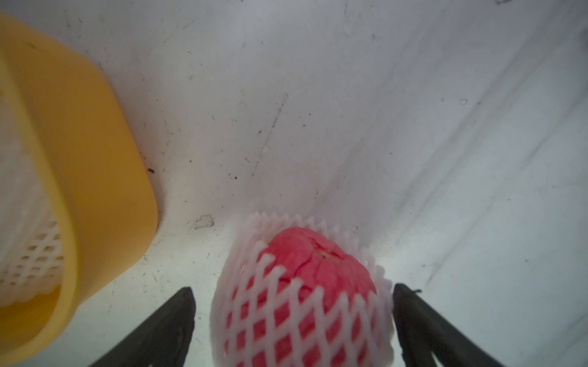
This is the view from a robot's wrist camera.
> With col = 1 - int(2 * x / width), which index would the smooth yellow plastic tray at [76, 136] get, column 1 or column 0?
Column 1.
> To drag the smooth yellow plastic tray at [76, 136] toward the centre of the photo, which way should it be pulled, left or right?
Right.
